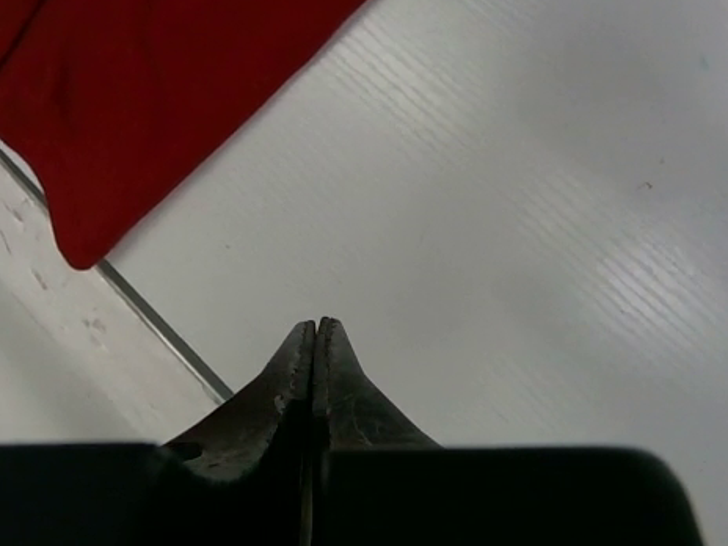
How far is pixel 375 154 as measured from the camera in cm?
26.9

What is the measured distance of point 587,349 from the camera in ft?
0.84

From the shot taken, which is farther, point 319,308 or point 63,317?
point 63,317

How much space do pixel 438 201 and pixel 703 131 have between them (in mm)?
100

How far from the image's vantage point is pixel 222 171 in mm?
311

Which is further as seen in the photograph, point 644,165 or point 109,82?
point 109,82

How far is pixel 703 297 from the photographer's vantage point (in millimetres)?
230

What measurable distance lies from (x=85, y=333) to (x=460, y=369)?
0.26m

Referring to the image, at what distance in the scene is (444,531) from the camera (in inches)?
1.26

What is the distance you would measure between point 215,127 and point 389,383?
0.500 feet

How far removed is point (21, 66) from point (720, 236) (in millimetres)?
361

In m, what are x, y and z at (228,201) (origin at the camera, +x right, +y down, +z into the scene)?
(-0.070, -0.037, 0.317)

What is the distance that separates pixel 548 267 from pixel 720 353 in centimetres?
6.9

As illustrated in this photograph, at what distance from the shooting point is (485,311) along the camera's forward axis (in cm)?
27.2

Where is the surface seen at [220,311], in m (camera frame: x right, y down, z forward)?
(-0.081, 0.022, 0.348)

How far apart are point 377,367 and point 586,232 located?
12.3 centimetres

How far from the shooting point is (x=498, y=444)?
0.966 feet

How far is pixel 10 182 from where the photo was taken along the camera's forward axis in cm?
39.3

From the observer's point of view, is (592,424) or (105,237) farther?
(105,237)

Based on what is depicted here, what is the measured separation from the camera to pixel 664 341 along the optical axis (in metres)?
0.24

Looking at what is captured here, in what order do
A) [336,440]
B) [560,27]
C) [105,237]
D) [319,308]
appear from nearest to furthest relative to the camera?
[336,440] → [560,27] → [319,308] → [105,237]

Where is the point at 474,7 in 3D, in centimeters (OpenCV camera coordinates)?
(4.1, -9.9, 22.9)

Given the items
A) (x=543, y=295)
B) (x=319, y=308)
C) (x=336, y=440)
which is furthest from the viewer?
(x=319, y=308)
